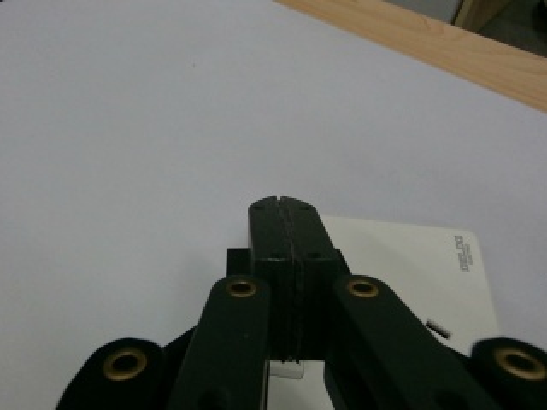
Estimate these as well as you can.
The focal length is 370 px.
Need depth of pixel x=152, y=192 from the camera. Give it in cm. Just the number. 18.8
Need depth of pixel x=265, y=158 from the camera. Give it in cm. Just the number. 20.3
Need depth of pixel x=303, y=356 from the camera. Give it in cm. Just the number. 8.4
Need depth of pixel x=94, y=52 from the camera. Give it in cm. Just the number. 26.5
